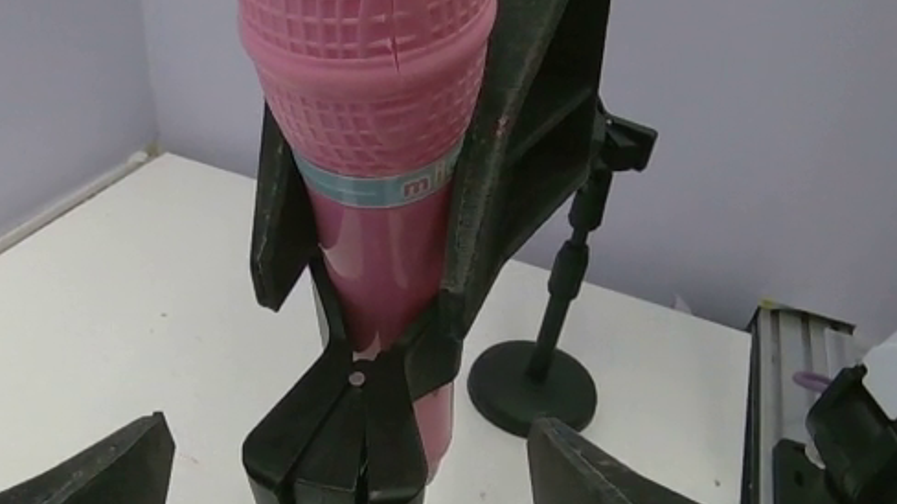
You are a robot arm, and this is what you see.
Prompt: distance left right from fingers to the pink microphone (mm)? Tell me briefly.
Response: Maybe 5mm to the right.

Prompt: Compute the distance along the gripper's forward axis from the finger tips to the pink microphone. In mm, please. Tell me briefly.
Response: 28mm forward.

